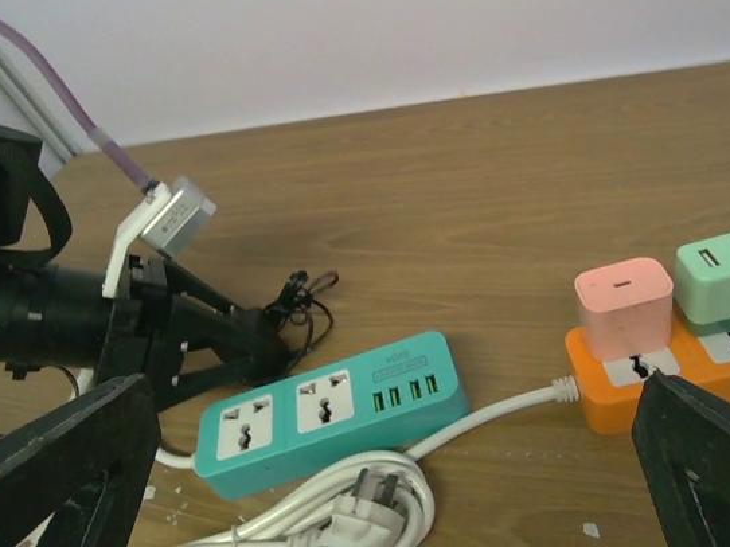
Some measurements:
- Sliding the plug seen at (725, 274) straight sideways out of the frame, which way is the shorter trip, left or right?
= right
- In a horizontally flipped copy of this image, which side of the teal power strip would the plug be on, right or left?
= left
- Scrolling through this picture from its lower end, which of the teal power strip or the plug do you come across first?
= the teal power strip
